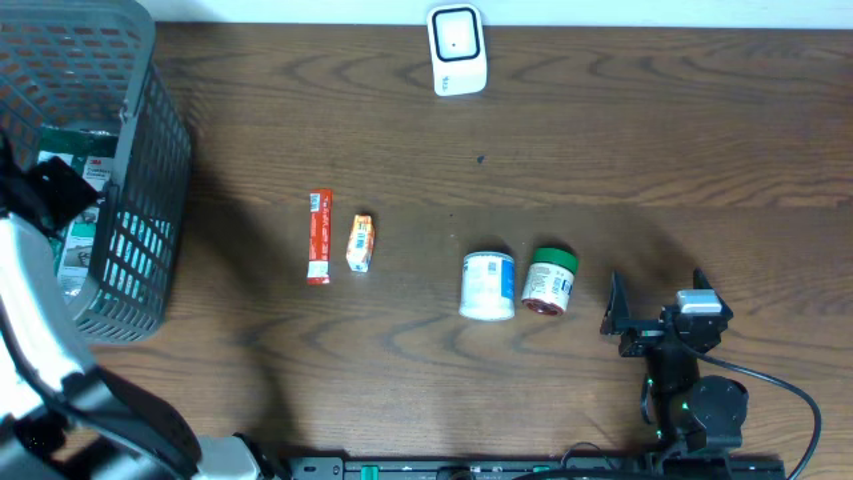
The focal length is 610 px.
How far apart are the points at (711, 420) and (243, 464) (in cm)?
48.3
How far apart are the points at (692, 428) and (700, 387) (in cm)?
4.6
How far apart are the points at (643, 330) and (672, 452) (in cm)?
13.4
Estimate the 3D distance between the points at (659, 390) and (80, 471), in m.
0.576
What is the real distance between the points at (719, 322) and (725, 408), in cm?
15.1
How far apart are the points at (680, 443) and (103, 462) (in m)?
0.568
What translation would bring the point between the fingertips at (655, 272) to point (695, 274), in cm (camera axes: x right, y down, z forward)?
4.8, 0.1, -0.6
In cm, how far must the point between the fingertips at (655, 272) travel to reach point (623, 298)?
7.1
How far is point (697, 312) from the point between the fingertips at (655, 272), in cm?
7.1
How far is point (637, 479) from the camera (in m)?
0.702
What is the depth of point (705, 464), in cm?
64.7
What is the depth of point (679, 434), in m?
0.655
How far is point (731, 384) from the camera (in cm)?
60.3
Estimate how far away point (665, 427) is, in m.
0.668
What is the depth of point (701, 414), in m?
0.591
